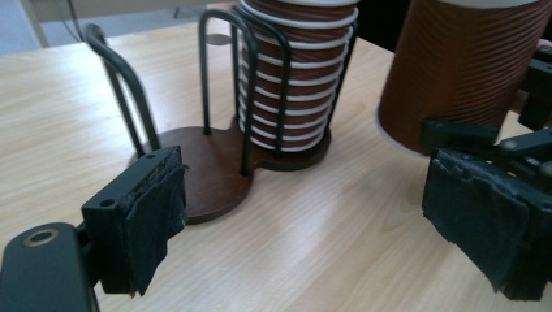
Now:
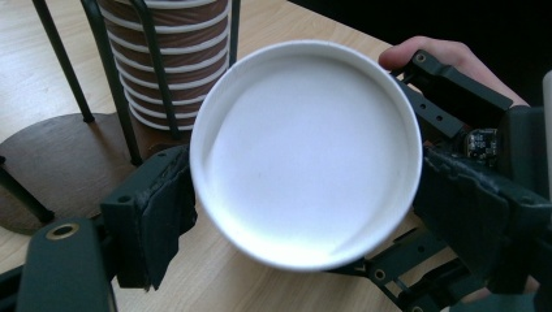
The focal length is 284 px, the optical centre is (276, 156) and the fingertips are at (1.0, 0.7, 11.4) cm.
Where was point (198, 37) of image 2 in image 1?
[319, 73]
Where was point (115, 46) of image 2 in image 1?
[247, 74]
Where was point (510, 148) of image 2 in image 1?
out of view
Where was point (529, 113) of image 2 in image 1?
out of view
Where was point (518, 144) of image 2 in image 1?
out of view
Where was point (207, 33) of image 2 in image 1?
[326, 70]
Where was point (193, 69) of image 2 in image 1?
[308, 99]
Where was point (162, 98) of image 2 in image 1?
[277, 121]
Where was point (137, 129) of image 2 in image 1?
[249, 145]
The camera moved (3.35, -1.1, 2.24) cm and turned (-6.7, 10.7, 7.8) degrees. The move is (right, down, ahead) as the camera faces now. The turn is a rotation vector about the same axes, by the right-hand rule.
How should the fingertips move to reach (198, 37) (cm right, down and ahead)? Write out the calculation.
Match in image 1: (319, 73)
Lens distortion: small
With the camera's turn undone = (319, 73) rotated by (6.7, -10.7, -7.8) degrees = (252, 35)
Shift in x = 252 - 198 = 54 px
Pixels from centre = 252 - 276 = -24 px
Depth = (focal length * move right - pixels from centre * move ahead) / shift = (284 * 3.35 - (-24) * 2.24) / 54 = (951.4 - (-53.76)) / 54 = 1005.16 / 54 = 18.6 cm
Right of the camera = (x - centre x) * depth / focal length = (198 - 276) * 18.6 / 284 = -5.1 cm
Down from the camera = (y - centre y) * depth / focal length = (37 - 156) * 18.6 / 284 = -7.8 cm
Offset = (right, down, depth) - fingertips = (-5.1, -7.8, 18.6) - (1.0, 0.7, 11.4) = (-6.1, -8.5, 7.2) cm
Between the fingers? no
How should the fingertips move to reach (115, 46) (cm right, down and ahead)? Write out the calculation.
Match in image 1: (247, 74)
Lens distortion: small
With the camera's turn undone = (247, 74) rotated by (6.7, -10.7, -7.8) degrees = (175, 41)
Shift in x = 175 - 115 = 60 px
Pixels from centre = 175 - 276 = -101 px
Depth = (focal length * move right - pixels from centre * move ahead) / shift = (284 * 3.35 - (-101) * 2.24) / 60 = (951.4 - (-226.24)) / 60 = 1177.64 / 60 = 19.6 cm
Right of the camera = (x - centre x) * depth / focal length = (115 - 276) * 19.6 / 284 = -11.1 cm
Down from the camera = (y - centre y) * depth / focal length = (46 - 156) * 19.6 / 284 = -7.6 cm
Offset = (right, down, depth) - fingertips = (-11.1, -7.6, 19.6) - (1.0, 0.7, 11.4) = (-12.1, -8.3, 8.2) cm
Between the fingers? no
